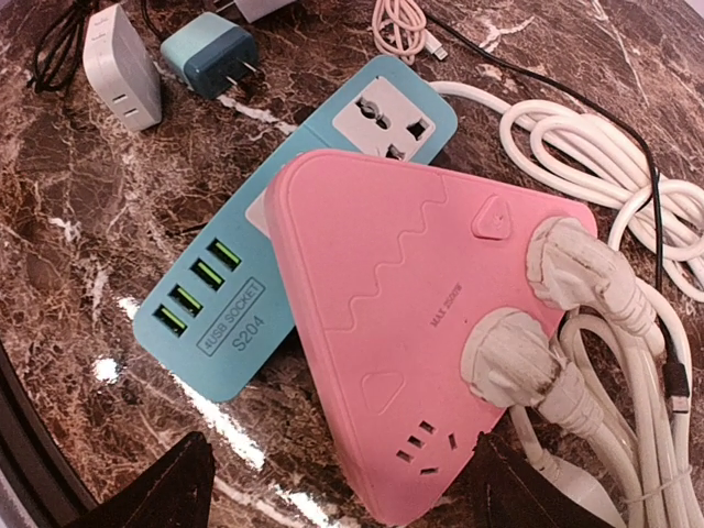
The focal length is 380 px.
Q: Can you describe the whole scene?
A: Two power strips, one pink and triangular and the other blue-green and long, overlap on a shiny brown marbled surface. Coiled white cables lie on the right, while small adapters and thinner cords sit near the top. Two dark gripper tips poke in at the bottom edge.
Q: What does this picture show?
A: A pink triangular power strip with two white plugs in it rests on a blue-green power strip, with cables and small chargers around them on a brown marbled surface.
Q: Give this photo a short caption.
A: Power strips and cables on a marbled surface
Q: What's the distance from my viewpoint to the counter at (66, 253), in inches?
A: approx. 6.8 inches
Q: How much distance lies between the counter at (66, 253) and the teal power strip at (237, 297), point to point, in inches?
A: approx. 5.0 inches
